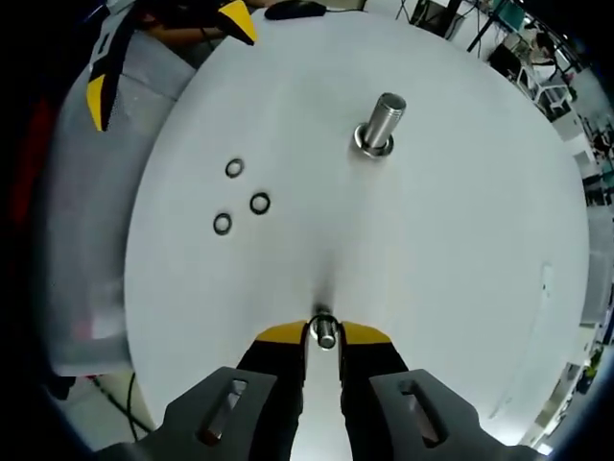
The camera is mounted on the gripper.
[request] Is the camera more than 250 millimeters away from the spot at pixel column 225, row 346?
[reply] no
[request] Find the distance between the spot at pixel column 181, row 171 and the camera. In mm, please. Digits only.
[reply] 166
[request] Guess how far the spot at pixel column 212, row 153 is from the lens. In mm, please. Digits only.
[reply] 168
